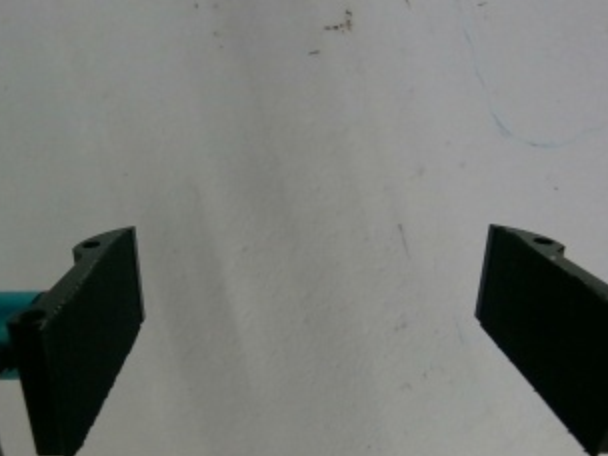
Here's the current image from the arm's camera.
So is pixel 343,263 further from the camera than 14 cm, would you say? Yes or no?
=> Yes.
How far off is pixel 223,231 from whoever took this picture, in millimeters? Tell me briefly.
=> The distance from the camera to pixel 223,231 is 176 mm.
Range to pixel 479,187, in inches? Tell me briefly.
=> Seen from the camera, pixel 479,187 lies at a depth of 8.4 in.
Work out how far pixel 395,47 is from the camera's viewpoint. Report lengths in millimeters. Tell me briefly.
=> The camera is separated from pixel 395,47 by 197 mm.
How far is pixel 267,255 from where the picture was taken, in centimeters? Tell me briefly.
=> Measured from the camera, pixel 267,255 is 18.2 cm away.
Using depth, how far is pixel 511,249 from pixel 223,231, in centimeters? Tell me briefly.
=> Straight-line distance, pixel 511,249 to pixel 223,231: 11.0 cm.
